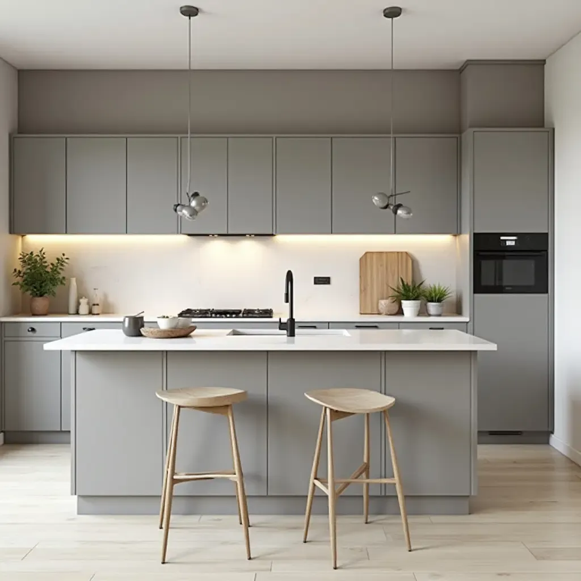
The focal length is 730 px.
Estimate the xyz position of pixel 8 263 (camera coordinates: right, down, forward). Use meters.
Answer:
(-2.21, -0.21, 5.74)

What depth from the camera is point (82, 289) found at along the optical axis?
6.13 m

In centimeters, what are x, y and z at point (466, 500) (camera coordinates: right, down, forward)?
(95, 114, 395)

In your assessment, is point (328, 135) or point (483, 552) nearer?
point (483, 552)

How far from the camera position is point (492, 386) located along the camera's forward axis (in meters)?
5.54

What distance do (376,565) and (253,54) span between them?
3861mm

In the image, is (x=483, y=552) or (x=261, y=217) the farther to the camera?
(x=261, y=217)

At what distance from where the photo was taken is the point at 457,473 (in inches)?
155

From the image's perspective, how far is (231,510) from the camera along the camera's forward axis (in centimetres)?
396

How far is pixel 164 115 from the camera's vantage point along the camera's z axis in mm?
6027

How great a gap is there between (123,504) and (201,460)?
0.50 meters

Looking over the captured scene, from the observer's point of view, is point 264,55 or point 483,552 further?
point 264,55

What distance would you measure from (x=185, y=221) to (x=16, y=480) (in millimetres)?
2302

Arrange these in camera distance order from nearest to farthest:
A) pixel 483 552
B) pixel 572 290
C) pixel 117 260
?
pixel 483 552, pixel 572 290, pixel 117 260

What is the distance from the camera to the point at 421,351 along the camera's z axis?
392 cm

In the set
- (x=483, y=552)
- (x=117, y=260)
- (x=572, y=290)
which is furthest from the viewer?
(x=117, y=260)

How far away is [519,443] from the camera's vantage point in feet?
18.3

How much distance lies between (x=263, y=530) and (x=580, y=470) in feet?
7.67

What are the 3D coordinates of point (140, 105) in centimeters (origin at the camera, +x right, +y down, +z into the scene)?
(-124, -153, 602)

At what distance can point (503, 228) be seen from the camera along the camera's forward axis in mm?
5562

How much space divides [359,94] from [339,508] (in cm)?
349

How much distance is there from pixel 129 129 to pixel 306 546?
12.6 feet

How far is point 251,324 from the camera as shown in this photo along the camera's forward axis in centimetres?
559
